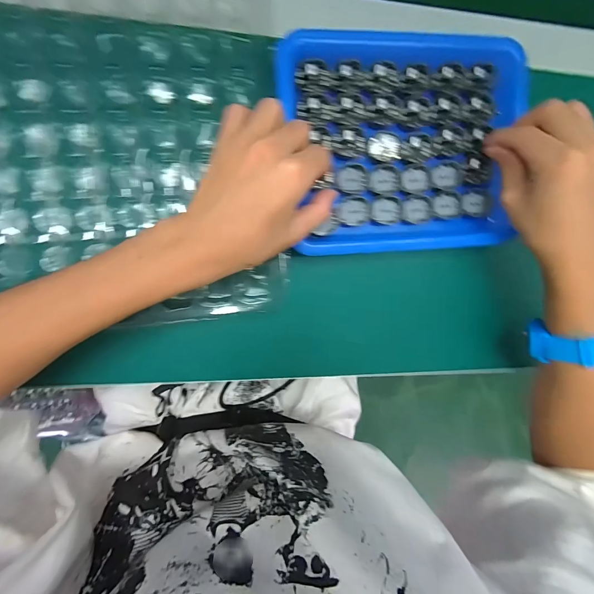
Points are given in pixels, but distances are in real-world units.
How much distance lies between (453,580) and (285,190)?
0.873 ft

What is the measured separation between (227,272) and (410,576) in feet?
0.74

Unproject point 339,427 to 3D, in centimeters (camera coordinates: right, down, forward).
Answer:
(5.5, 16.7, 41.1)

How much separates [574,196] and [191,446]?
1.335ft

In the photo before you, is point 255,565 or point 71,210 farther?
point 71,210

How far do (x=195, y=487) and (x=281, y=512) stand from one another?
101 mm

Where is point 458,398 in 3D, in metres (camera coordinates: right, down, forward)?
(0.583, 0.366, 1.147)

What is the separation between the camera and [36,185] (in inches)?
9.67

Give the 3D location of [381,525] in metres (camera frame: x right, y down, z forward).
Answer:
(0.063, 0.169, 0.240)

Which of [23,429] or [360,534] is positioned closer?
[360,534]

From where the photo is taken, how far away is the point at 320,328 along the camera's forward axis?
1.129 feet

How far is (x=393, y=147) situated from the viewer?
0.27 m

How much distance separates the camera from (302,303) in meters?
0.33

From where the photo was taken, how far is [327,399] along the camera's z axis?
0.41 metres

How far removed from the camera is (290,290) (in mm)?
322

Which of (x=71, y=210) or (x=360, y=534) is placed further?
(x=71, y=210)

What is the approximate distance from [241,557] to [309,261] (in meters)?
0.24

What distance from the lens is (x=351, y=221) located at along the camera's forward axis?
0.28m

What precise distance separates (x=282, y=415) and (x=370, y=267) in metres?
0.21

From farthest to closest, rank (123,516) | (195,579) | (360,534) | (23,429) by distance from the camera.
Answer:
(123,516) → (23,429) → (360,534) → (195,579)

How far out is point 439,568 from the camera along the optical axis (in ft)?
0.69

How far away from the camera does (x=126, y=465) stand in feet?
1.08

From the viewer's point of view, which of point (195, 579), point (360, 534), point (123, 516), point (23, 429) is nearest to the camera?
point (195, 579)
